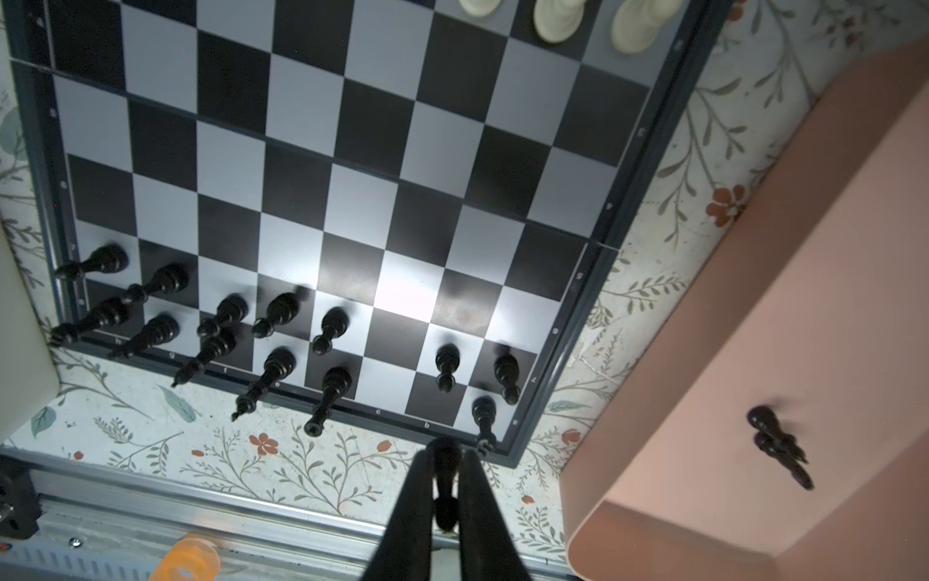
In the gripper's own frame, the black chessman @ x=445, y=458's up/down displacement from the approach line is 0.003 m up.
